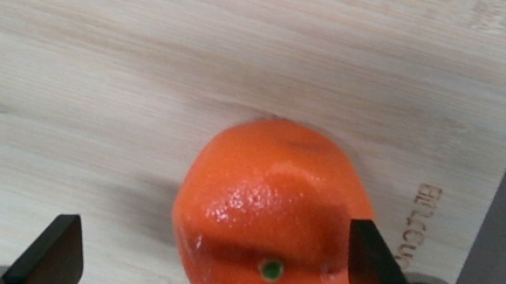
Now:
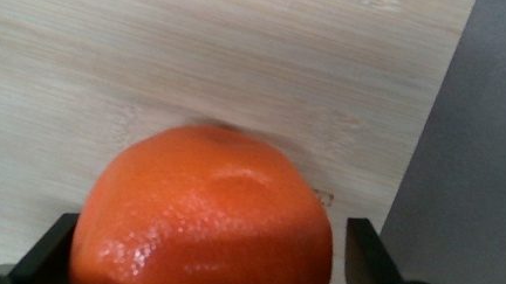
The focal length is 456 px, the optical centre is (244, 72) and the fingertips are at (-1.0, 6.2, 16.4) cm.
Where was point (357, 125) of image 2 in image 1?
[464, 130]
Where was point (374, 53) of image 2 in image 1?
[480, 69]
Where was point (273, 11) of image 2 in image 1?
[396, 35]
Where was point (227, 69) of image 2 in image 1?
[354, 83]
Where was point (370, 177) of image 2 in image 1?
[473, 174]
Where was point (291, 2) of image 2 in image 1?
[410, 28]
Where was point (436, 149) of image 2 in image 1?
out of view
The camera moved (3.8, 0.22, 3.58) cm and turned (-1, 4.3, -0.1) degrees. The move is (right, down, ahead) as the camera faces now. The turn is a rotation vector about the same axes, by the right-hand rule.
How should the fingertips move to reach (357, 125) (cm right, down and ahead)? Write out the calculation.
Same point in image 1: (464, 130)
Lens distortion: small
Without the rotation = (464, 130) rotated by (1, -4.3, 0.1) degrees = (423, 121)
Shift in x = 423 − 357 = 66 px
Pixels from centre = 423 − 244 = 179 px
Depth = (focal length × move right − pixels from centre × move ahead) / shift = (456 × 3.8 − 179 × 3.58) / 66 = (1732.8 − 640.82) / 66 = 1091.98 / 66 = 16.5 cm
Right of the camera = (x − centre x) × depth / focal length = (357 − 244) × 16.5 / 456 = 4.1 cm
Down from the camera = (y − centre y) × depth / focal length = (125 − 72) × 16.5 / 456 = 1.9 cm
Offset = (right, down, depth) − fingertips = (4.1, 1.9, 16.5) − (-1.0, 6.2, 16.4) = (5.1, -4.3, 0.1) cm
Between the fingers? no
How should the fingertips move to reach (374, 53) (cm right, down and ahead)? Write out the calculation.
Same point in image 1: (480, 69)
Lens distortion: small
Without the rotation = (480, 69) rotated by (1, -4.3, 0.1) degrees = (438, 62)
Shift in x = 438 − 374 = 64 px
Pixels from centre = 438 − 244 = 194 px
Depth = (focal length × move right − pixels from centre × move ahead) / shift = (456 × 3.8 − 194 × 3.58) / 64 = (1732.8 − 694.52) / 64 = 1038.28 / 64 = 16.2 cm
Right of the camera = (x − centre x) × depth / focal length = (374 − 244) × 16.2 / 456 = 4.6 cm
Down from the camera = (y − centre y) × depth / focal length = (53 − 72) × 16.2 / 456 = -0.7 cm
Offset = (right, down, depth) − fingertips = (4.6, -0.7, 16.2) − (-1.0, 6.2, 16.4) = (5.6, -6.9, -0.2) cm
Between the fingers? no
